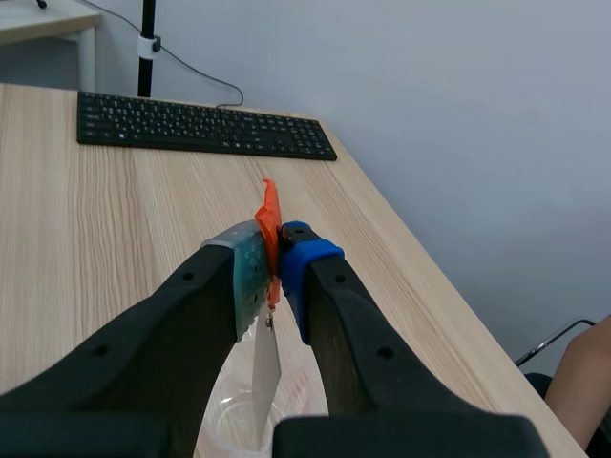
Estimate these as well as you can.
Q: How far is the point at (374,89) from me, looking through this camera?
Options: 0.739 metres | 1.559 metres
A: 0.739 metres
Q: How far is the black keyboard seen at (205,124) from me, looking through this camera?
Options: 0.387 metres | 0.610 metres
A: 0.610 metres
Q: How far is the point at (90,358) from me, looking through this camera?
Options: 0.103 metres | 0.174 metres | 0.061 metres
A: 0.061 metres
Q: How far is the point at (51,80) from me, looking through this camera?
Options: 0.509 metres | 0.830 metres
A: 0.830 metres
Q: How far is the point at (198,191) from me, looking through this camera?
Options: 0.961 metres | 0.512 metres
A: 0.512 metres
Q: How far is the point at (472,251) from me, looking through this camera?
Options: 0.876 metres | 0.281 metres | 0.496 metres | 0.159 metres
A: 0.876 metres
